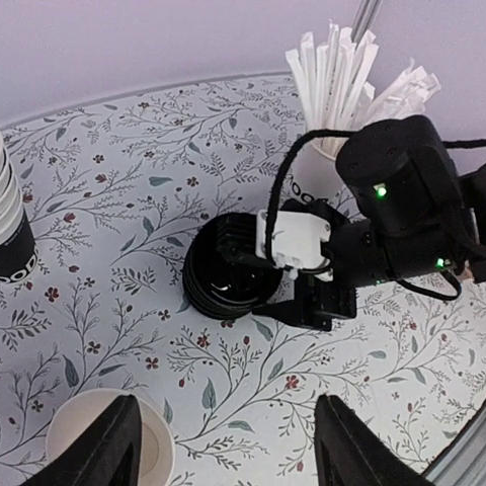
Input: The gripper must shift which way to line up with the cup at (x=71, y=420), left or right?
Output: Left
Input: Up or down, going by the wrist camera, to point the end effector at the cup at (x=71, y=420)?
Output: Down
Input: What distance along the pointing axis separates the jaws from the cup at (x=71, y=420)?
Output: 6.4cm
